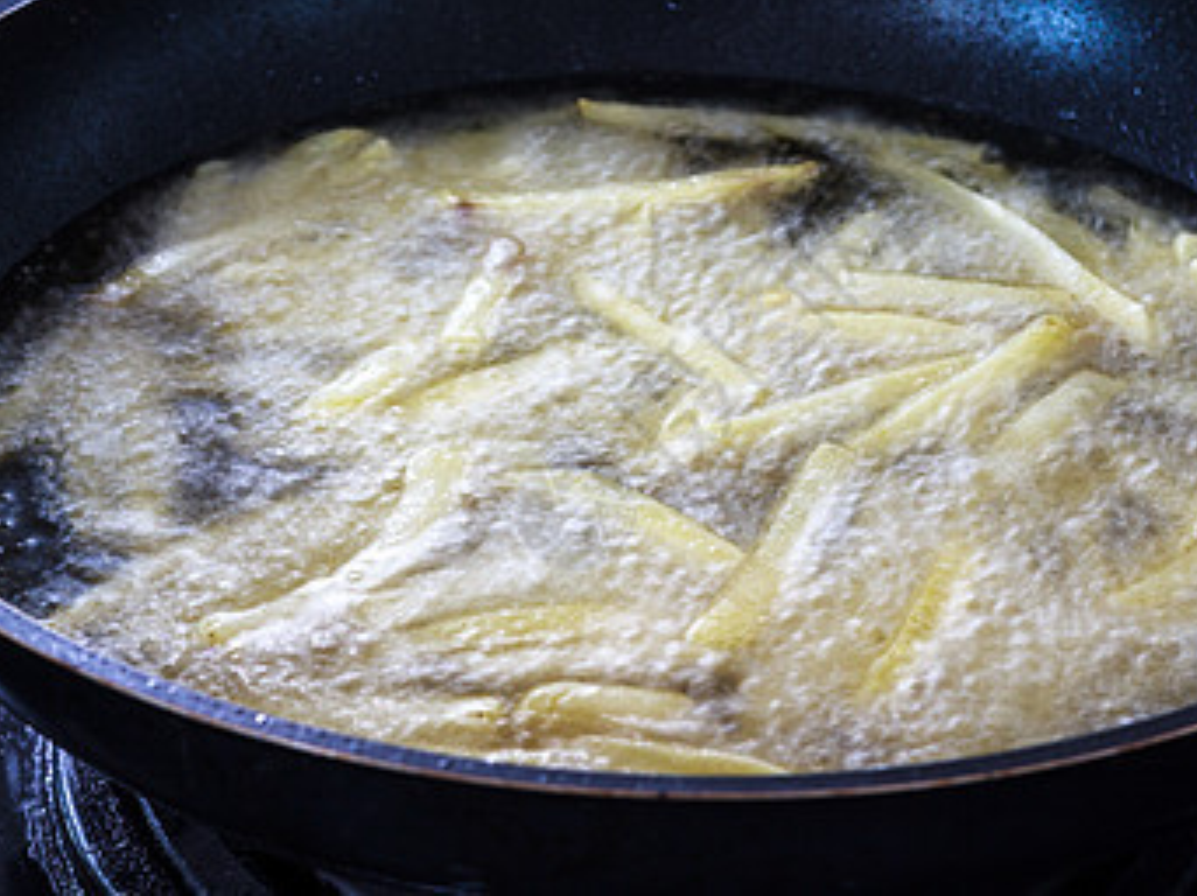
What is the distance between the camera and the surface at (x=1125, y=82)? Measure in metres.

0.612 m from the camera.

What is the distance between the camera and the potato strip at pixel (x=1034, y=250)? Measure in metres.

0.579 m from the camera.

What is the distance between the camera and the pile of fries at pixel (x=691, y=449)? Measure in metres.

0.529 m from the camera.

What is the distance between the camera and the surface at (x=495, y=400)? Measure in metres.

0.539 m from the camera.

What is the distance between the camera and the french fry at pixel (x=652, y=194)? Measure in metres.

0.592 m from the camera.

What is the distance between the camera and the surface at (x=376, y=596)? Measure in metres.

0.496 m from the camera.

